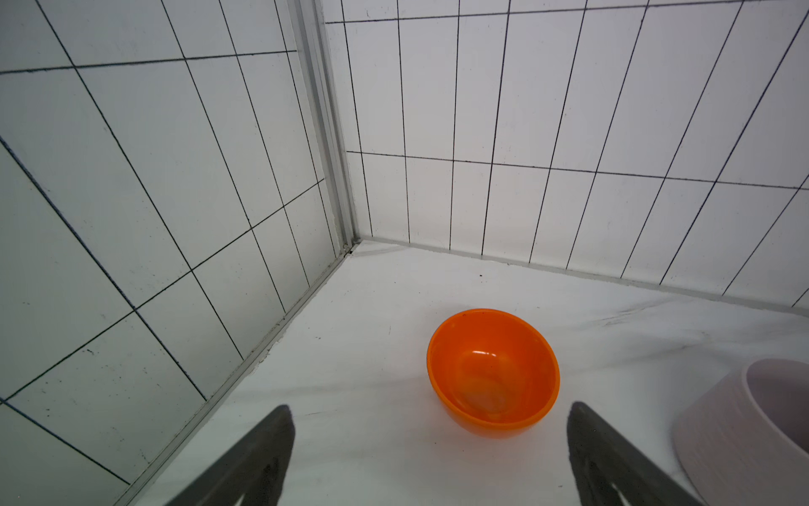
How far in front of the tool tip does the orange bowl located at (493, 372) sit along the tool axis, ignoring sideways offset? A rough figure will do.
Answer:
Approximately 6 inches
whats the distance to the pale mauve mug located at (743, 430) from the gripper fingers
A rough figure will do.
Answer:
Approximately 9 inches
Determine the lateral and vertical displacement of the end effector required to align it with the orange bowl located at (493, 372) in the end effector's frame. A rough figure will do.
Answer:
Right by 3 inches and down by 6 inches
